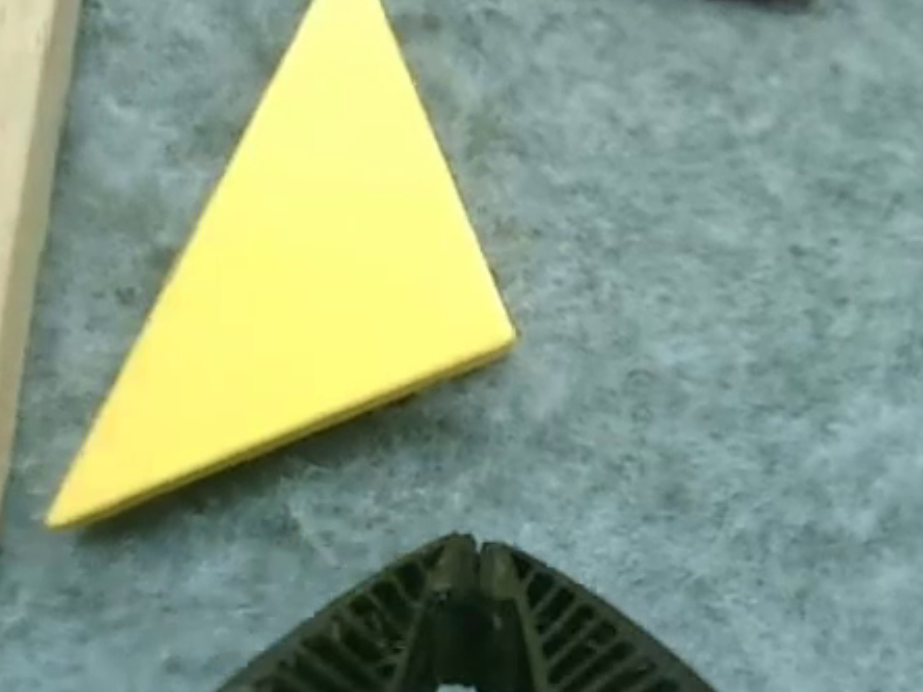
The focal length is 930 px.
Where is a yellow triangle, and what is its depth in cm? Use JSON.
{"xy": [331, 289], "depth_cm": 13.5}
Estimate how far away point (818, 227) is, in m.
0.15
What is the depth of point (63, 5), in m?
0.14
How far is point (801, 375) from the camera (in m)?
0.15
